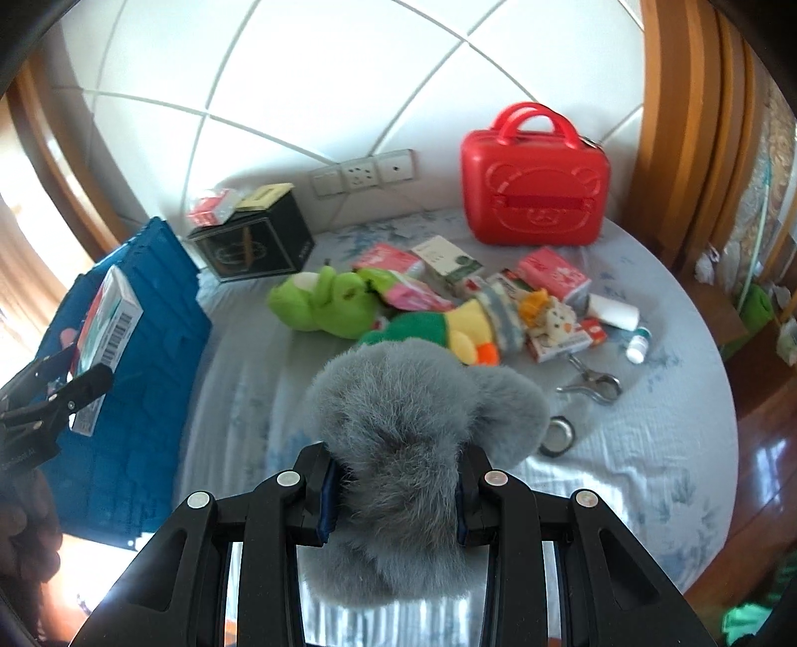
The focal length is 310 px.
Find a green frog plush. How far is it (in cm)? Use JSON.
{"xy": [330, 302], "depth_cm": 45.2}
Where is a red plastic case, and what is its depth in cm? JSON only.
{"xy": [529, 187], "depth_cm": 44.8}
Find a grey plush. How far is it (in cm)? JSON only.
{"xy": [386, 427], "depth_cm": 9.1}
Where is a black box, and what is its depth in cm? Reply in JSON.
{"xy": [267, 239], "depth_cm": 58.0}
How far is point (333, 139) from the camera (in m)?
0.55
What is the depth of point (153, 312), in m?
0.41
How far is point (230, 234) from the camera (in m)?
0.56
